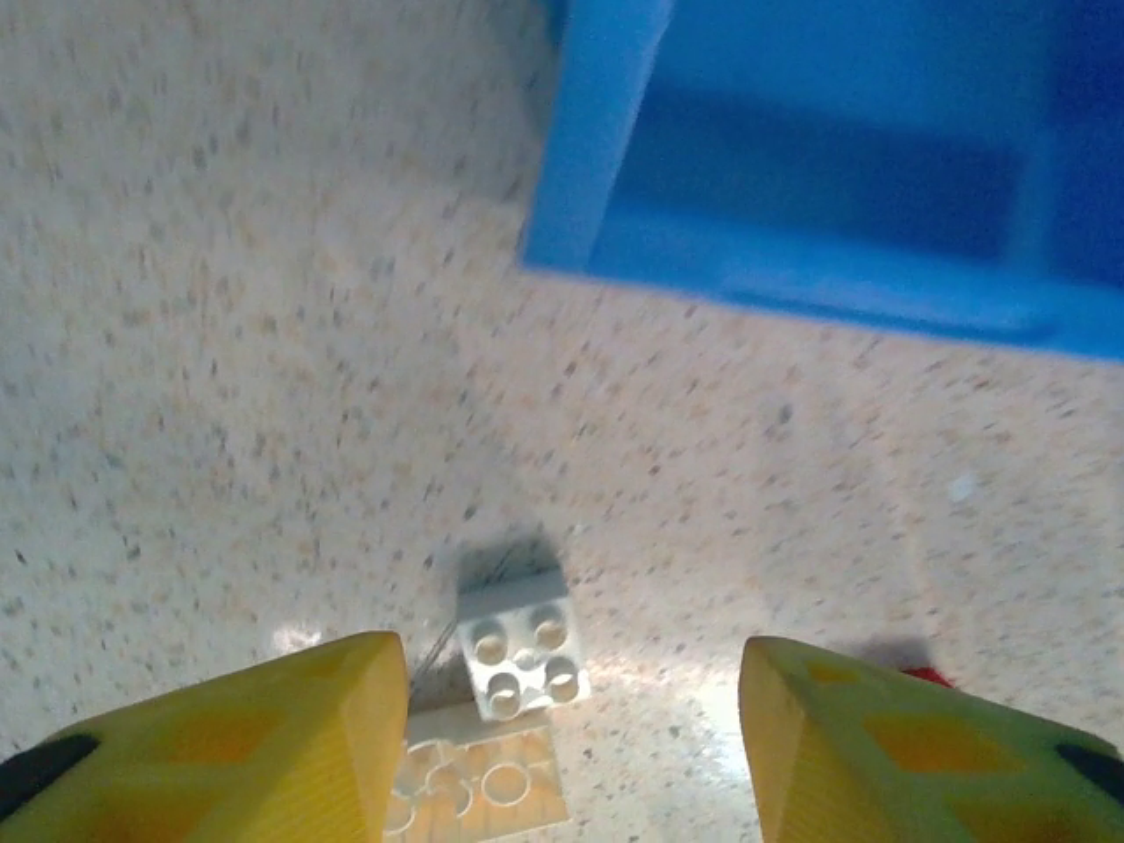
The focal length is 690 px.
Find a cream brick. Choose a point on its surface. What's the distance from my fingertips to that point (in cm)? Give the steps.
Where the fingertips would meet: pixel (571, 671), depth ~ 9.3 cm
Cream brick: pixel (520, 647), depth ~ 18.1 cm
Forward = object depth - fingertip depth = 18.1 - 9.3 = 8.8 cm
Right of the fingertips ~ -1.2 cm
Down from the fingertips ~ 2.6 cm
Total distance = sqrt(forward**2 + right**2 + down**2) = sqrt(8.8**2 + (-1.2)**2 + 2.6**2) = 9.3 cm
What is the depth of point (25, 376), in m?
0.174
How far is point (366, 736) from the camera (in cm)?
7.7
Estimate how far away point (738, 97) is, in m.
0.177
